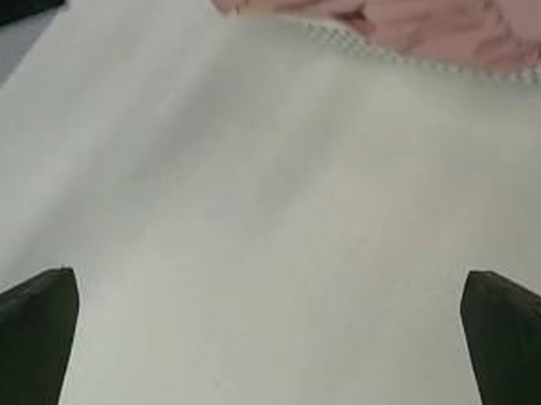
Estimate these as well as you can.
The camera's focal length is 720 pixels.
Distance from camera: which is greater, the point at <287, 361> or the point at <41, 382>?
It's the point at <287, 361>.
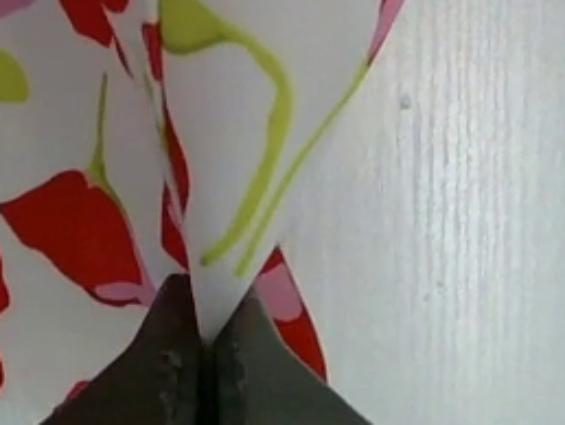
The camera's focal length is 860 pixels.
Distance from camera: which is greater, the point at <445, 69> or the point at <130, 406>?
It's the point at <445, 69>.
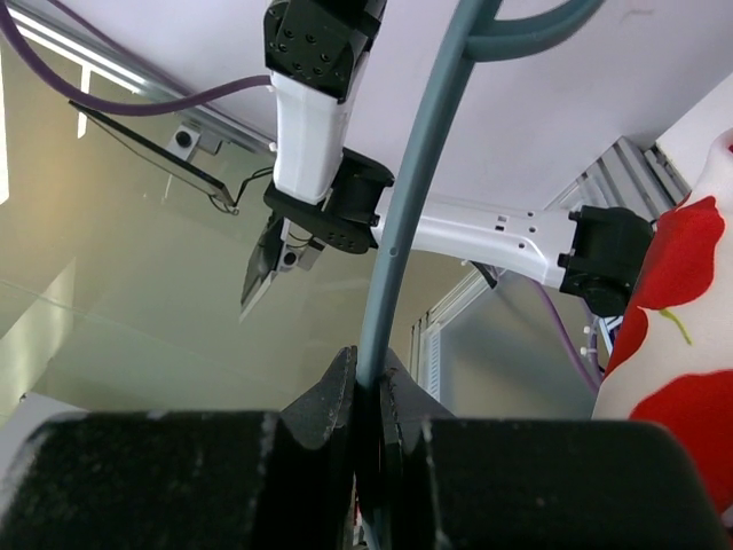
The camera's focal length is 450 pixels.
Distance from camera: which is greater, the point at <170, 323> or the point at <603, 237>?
It's the point at <170, 323>.
